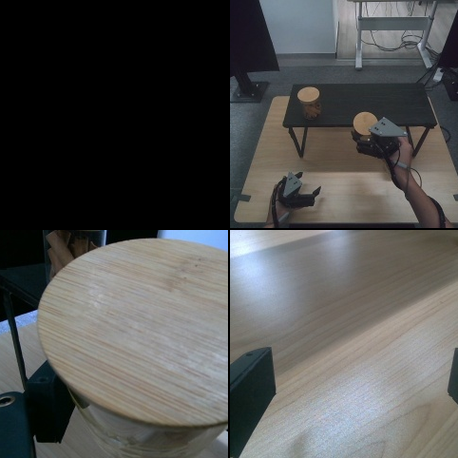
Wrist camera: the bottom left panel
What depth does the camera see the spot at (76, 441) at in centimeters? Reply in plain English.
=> Roughly 32.4 cm from the viewpoint.
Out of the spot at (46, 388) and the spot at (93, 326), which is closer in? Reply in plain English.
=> The spot at (93, 326) is the nearer one.
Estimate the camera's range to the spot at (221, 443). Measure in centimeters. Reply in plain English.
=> Close to 33.8 cm.
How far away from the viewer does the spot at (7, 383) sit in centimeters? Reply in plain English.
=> It's roughly 40.1 cm from the lens.
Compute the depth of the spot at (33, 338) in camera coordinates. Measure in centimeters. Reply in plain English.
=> Maybe 51.6 cm.
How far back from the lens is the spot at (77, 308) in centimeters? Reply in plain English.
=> That's 4.8 cm.
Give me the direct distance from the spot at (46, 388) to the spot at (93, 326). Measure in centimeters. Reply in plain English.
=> roughly 3.5 cm
